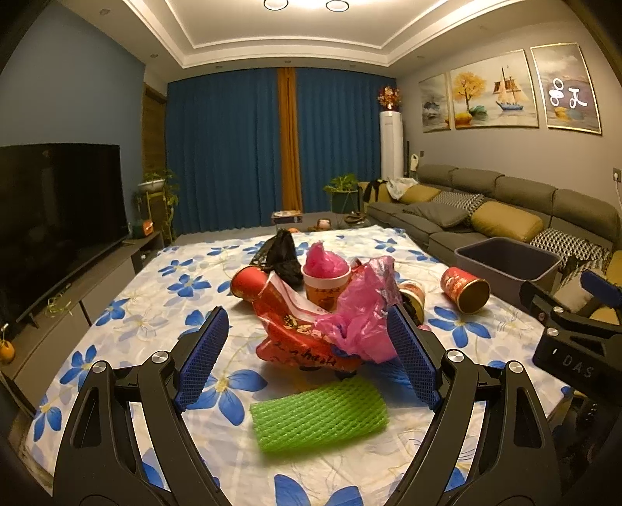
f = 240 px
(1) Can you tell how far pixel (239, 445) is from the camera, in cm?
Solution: 15.9 centimetres
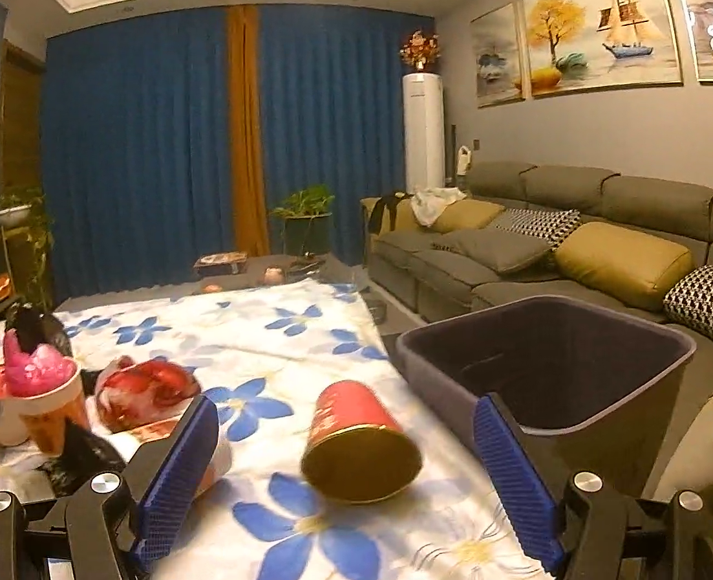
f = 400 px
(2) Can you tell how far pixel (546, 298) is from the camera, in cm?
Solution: 46.1 centimetres
